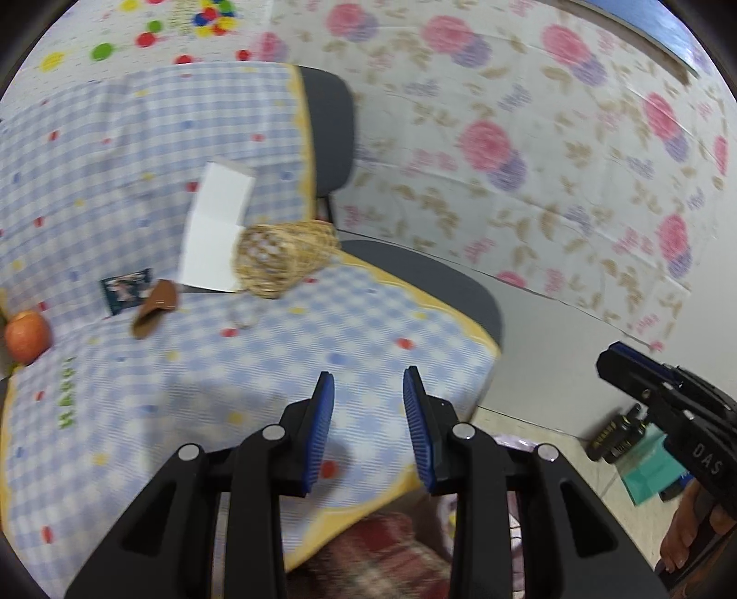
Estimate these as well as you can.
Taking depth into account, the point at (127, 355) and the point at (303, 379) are one hundred eighty-eight millimetres apart.
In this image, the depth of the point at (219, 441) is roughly one hundred fifty-nine millimetres.
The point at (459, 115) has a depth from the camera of four hundred fifty-six millimetres.
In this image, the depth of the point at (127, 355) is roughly two hundred five millimetres.
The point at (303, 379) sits two hundred twenty-six millimetres from the camera.
